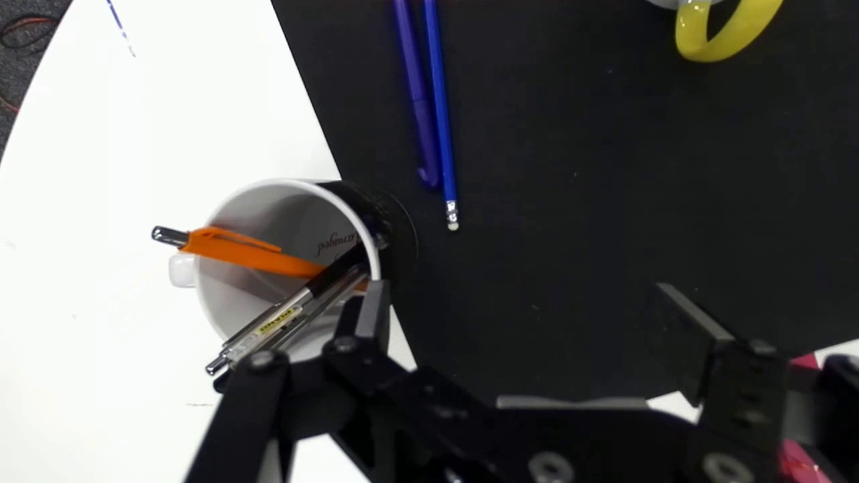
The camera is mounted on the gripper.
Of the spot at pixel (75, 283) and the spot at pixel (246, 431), the spot at pixel (75, 283) is lower.
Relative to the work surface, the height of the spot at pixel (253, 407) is 21cm.
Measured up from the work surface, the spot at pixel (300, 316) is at 8cm.
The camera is 29cm above the work surface.
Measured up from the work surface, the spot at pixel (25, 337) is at 0cm.
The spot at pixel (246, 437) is 22cm above the work surface.
